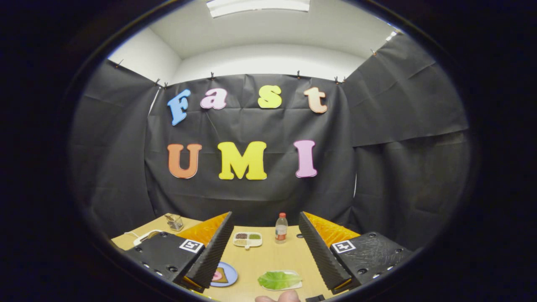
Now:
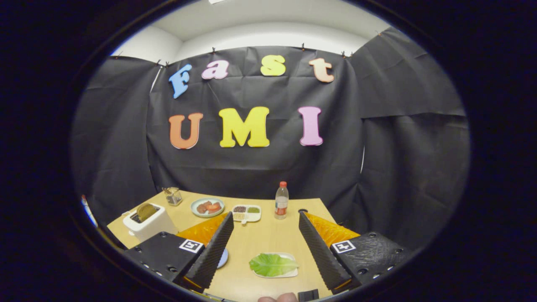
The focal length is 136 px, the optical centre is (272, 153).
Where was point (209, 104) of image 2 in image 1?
[208, 135]
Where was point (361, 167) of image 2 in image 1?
[354, 191]
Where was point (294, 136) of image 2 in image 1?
[290, 169]
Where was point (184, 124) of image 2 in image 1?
[183, 154]
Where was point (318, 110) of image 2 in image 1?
[312, 143]
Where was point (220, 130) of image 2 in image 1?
[219, 163]
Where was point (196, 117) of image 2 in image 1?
[195, 148]
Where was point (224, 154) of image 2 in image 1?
[223, 185]
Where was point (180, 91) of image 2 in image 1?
[178, 118]
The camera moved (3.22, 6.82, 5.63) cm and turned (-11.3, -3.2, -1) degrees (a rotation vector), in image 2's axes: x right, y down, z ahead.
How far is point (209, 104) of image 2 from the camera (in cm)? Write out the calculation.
Match in image 1: (208, 135)
Lens distortion: too large to triangulate
Estimated depth ≈ 85.3 cm
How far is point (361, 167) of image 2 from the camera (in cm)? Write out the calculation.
Match in image 1: (354, 191)
Lens distortion: too large to triangulate
Estimated depth ≈ 86.3 cm
